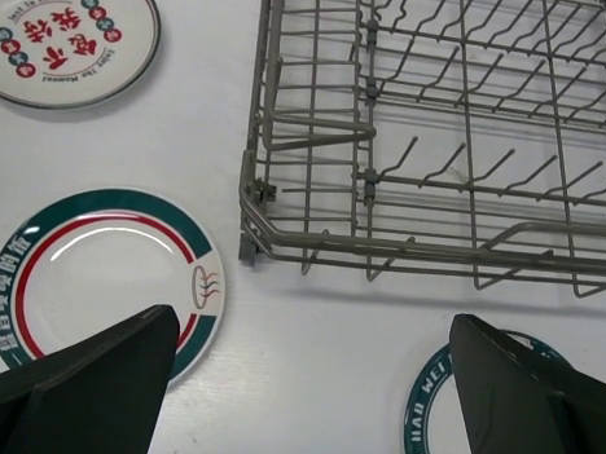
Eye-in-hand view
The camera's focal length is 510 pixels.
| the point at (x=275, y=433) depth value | 44.4 centimetres |
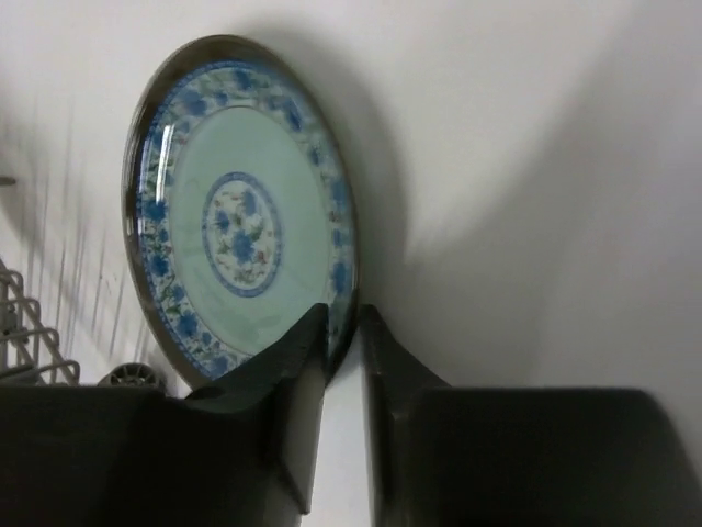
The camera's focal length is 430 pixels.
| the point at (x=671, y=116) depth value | 9.3 centimetres |
